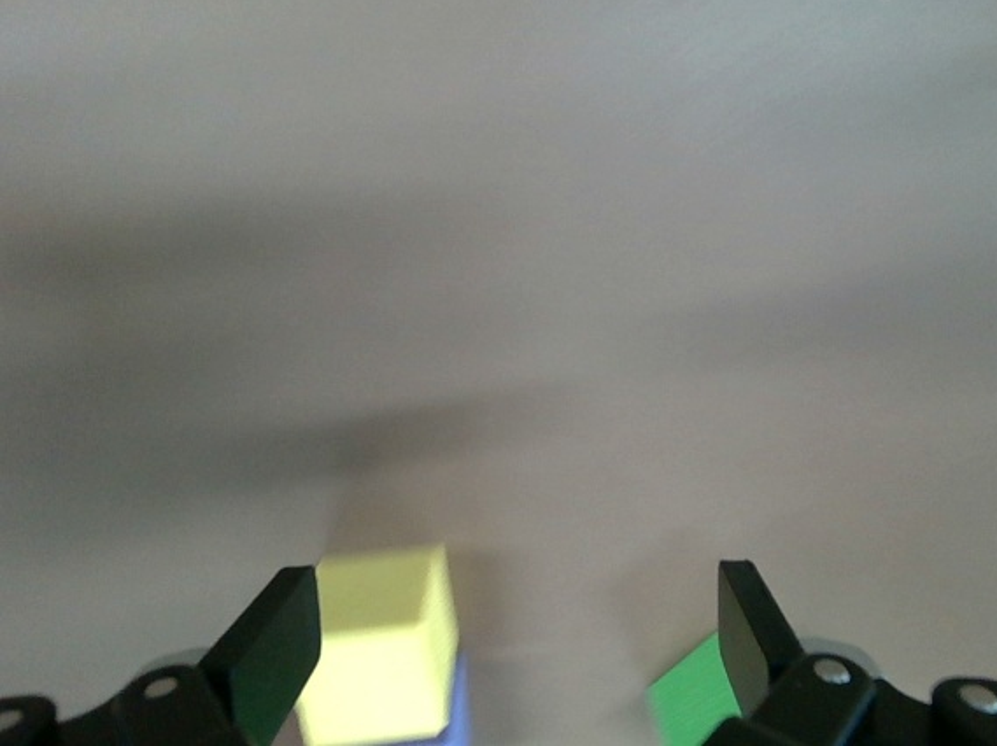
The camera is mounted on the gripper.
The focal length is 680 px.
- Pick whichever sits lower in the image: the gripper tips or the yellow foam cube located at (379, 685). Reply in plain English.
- In the image, the yellow foam cube located at (379, 685) appears lower than the gripper tips.
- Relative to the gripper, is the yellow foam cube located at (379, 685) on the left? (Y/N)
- Y
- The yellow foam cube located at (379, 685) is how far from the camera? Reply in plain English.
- In this image, the depth of the yellow foam cube located at (379, 685) is roughly 11.3 in.
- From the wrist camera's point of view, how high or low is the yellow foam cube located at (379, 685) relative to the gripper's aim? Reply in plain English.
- Aligning the fingers with the yellow foam cube located at (379, 685), as seen in the wrist camera, takes a vertical move of 4.2 in down.
